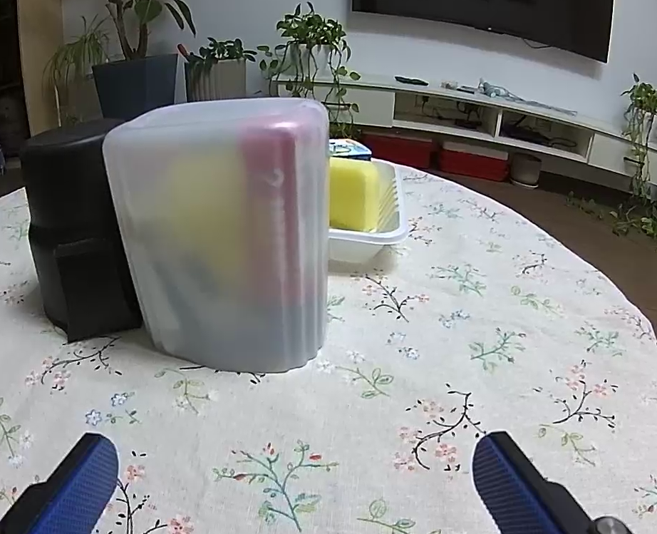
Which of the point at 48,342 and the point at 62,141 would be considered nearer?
the point at 62,141

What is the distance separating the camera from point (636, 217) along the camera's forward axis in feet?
6.03

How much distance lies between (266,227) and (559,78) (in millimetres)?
2330

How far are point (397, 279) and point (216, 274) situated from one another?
15.1cm

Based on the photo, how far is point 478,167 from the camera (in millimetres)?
2011

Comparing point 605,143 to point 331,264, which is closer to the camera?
point 331,264

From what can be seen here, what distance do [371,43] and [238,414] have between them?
2131 millimetres

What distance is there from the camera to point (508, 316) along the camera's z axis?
277 millimetres

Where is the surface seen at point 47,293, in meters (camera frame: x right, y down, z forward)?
(-0.172, 0.012, 0.228)

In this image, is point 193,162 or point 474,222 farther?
point 474,222

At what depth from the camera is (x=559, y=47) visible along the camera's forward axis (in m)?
1.79

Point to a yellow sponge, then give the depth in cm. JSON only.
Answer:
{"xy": [353, 194], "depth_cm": 34.4}

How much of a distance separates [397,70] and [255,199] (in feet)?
6.87

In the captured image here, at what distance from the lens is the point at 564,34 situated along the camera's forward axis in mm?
1750

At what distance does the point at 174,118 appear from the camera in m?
0.19

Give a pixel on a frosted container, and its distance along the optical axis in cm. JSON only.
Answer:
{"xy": [229, 237], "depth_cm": 18.7}

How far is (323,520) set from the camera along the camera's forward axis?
0.15m

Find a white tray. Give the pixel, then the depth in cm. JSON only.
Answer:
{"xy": [371, 237], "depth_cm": 29.1}

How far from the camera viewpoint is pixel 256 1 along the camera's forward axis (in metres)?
1.84

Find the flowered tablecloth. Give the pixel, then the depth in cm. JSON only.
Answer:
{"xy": [293, 531], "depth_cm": 14.4}

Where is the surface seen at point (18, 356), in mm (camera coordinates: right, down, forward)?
(-185, 49, 209)
